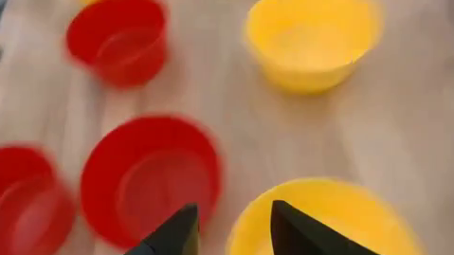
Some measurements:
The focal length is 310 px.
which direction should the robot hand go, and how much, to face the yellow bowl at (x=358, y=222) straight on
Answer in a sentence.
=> Centering the claw on the yellow bowl at (x=358, y=222) means moving it 3.9 inches to the right and 2.4 inches down.
